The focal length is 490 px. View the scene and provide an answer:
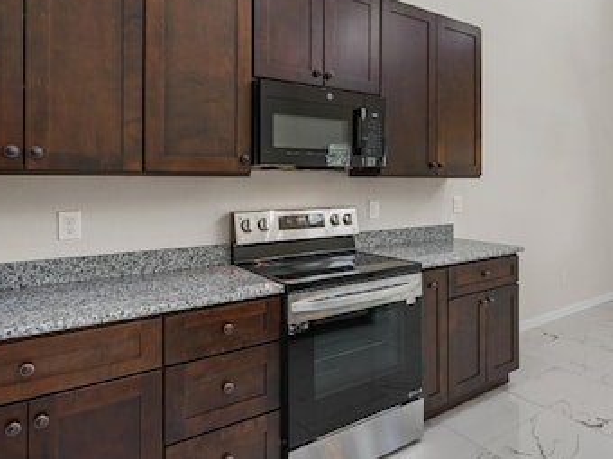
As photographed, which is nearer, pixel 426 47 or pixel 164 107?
pixel 164 107

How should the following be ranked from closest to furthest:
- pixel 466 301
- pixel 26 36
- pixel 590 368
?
pixel 26 36 → pixel 466 301 → pixel 590 368

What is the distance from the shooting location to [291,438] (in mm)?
2164

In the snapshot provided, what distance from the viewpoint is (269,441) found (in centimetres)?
215

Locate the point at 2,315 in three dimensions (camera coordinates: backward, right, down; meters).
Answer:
(-1.77, -0.95, 0.26)

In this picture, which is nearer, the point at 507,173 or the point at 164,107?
the point at 164,107

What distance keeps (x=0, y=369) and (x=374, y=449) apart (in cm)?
157

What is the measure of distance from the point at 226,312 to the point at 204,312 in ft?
0.28

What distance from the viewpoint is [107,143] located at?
2014 millimetres

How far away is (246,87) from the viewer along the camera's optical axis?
7.44ft

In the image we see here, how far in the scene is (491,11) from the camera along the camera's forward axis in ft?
12.2

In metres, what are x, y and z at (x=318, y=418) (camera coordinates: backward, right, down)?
(-2.23, 0.07, 0.81)

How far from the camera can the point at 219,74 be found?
2.20 metres

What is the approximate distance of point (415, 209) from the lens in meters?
3.36

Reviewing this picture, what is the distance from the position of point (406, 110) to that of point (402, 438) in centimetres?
179

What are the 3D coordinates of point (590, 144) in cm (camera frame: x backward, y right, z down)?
(-463, 298, -88)

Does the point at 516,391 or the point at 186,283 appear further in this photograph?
the point at 516,391

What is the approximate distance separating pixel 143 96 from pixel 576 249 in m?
4.26

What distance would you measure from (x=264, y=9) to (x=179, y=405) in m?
1.73

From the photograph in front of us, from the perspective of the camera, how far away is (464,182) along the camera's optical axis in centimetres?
360

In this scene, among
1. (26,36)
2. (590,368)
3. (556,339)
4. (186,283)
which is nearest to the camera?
(26,36)

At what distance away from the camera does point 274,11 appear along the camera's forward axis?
2301 millimetres

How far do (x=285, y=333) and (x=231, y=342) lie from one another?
23 centimetres
